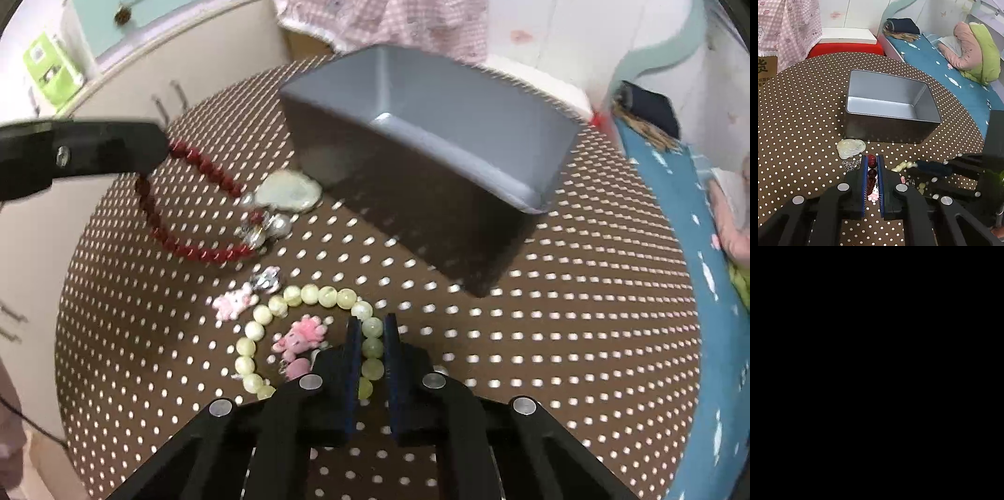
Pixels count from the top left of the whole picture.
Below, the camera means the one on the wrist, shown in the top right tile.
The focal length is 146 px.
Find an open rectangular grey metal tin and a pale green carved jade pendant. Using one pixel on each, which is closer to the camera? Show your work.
Open rectangular grey metal tin: at (892, 105), depth: about 28.5 cm
Pale green carved jade pendant: at (850, 148), depth: about 21.4 cm
Depths: 21.4 < 28.5
Answer: pale green carved jade pendant
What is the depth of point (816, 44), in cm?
102.4
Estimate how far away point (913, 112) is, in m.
0.290
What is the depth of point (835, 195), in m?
0.071
